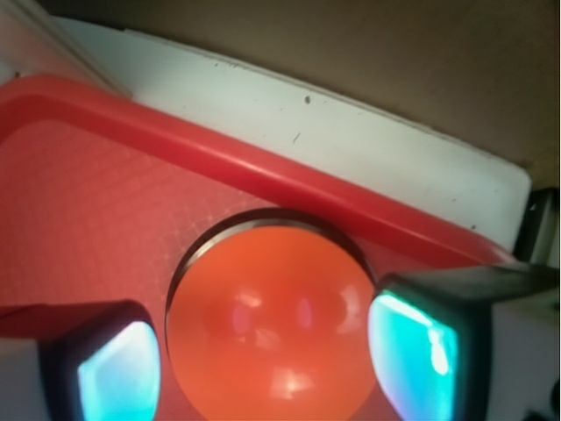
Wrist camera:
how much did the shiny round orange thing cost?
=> i can't tell its price from a photo.
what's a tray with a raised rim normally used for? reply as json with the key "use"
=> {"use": "holding or carrying things"}
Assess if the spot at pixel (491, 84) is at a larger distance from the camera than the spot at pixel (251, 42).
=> No.
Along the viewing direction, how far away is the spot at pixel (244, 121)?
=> About 5.5 inches.
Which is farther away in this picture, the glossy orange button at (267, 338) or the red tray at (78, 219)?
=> The red tray.
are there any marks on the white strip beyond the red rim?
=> yes, it has a few small dark specks and scuffs on it.
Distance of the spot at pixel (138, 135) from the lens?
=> About 5.0 inches.
